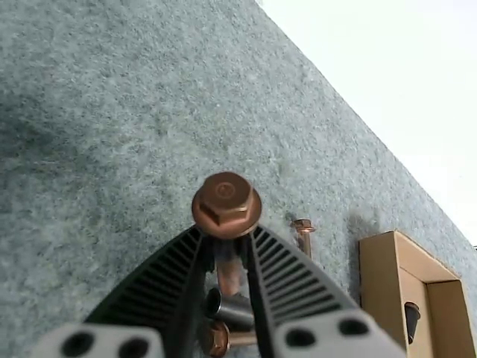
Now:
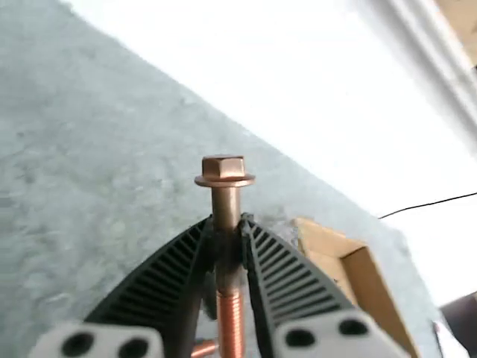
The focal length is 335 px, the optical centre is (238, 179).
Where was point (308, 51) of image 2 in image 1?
[461, 48]
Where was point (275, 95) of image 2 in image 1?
[405, 90]
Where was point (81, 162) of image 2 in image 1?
[204, 123]
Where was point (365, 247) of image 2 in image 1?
[459, 281]
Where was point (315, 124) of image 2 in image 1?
[442, 130]
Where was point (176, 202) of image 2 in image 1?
[279, 183]
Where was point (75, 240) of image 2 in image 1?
[188, 199]
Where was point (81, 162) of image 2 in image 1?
[204, 124]
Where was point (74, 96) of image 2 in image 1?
[209, 56]
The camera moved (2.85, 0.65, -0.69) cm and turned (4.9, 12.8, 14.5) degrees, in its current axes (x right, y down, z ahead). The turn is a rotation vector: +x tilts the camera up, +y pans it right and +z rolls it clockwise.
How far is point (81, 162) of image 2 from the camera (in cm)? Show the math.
Same point in image 1: (204, 123)
Lens distortion: small
Corrected for the turn = (204, 123) rotated by (-4.9, -12.8, -14.5) degrees = (117, 170)
Disparity in x = 117 - 81 = 36 px
Pixels from centre = 117 - 238 = -121 px
Depth = (focal length * move right - pixels from centre * move ahead) / disparity = (335 * 2.85 - (-121) * (-0.69)) / 36 = (954.75 - 83.49) / 36 = 871.26 / 36 = 24.2 cm
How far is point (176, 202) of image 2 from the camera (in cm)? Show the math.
Same point in image 1: (279, 183)
Lens distortion: small
Corrected for the turn = (279, 183) rotated by (-4.9, -12.8, -14.5) degrees = (208, 211)
Disparity in x = 208 - 176 = 32 px
Pixels from centre = 208 - 238 = -30 px
Depth = (focal length * move right - pixels from centre * move ahead) / disparity = (335 * 2.85 - (-30) * (-0.69)) / 32 = (954.75 - 20.7) / 32 = 934.05 / 32 = 29.2 cm
